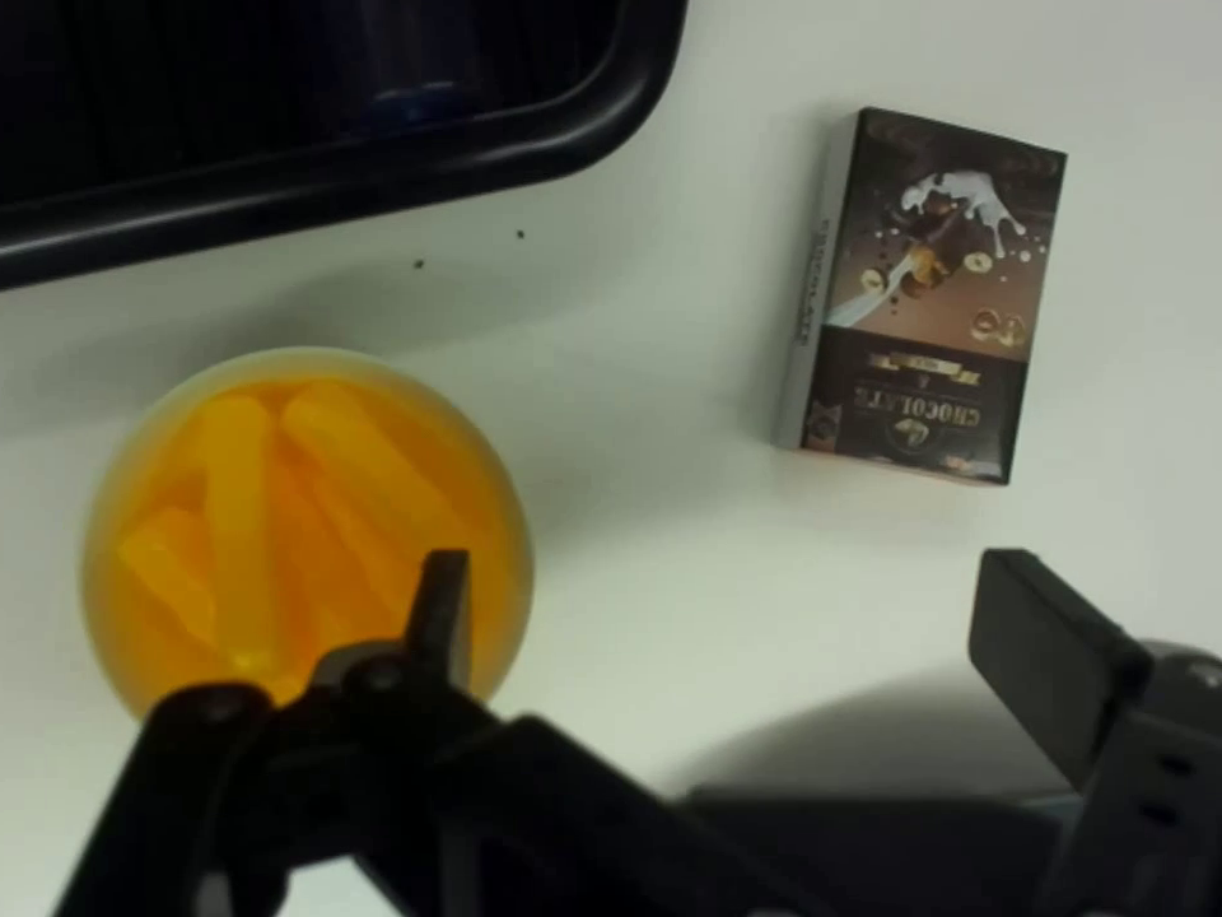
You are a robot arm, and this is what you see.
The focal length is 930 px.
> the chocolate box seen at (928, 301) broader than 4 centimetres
Yes.
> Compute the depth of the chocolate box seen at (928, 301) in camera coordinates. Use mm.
Around 208 millimetres.
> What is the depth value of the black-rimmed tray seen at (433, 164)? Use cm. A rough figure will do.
Around 18 centimetres.
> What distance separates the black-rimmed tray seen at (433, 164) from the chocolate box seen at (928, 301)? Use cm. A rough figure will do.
Around 11 centimetres.
